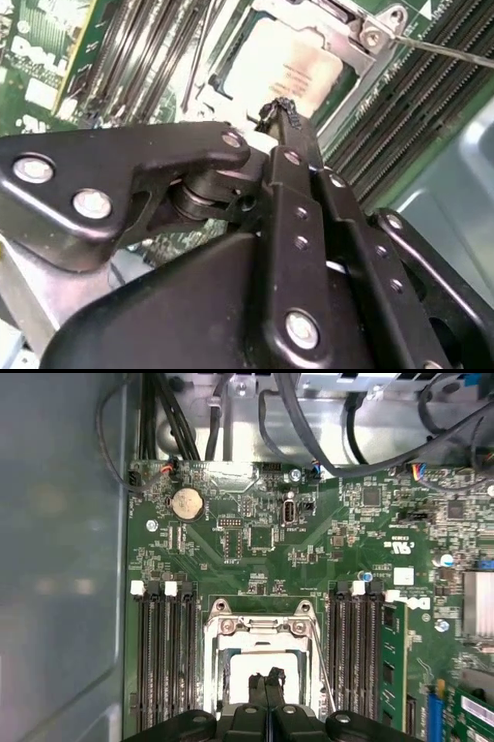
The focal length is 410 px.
Q: Need the farther of the dark metal-framed motherboard socket near [373, 37] and pixel [189, 175] from the camera.
A: My answer is the dark metal-framed motherboard socket near [373, 37].
Q: what is distance of pixel [377, 176] to the camera
Report lengths in cm.
A: 21.5 centimetres, roughly.
Q: Can you estimate how far pixel [132, 258] is from the dark metal-framed motherboard socket near [373, 37]? Report lengths in cm.
A: Approximately 20.0 centimetres.
Q: how far pixel [250, 287] from pixel [158, 112]
Report lengths in cm.
A: Looks like 14.0 centimetres.
Q: How much farther than pixel [370, 191] is pixel [132, 258] from the camera? Report lengths in cm.
A: Pixel [132, 258] is 5.3 centimetres farther back.
Q: Tell me the distance from the viewpoint to pixel [424, 105]. Report lengths in cm.
A: Looks like 19.2 centimetres.
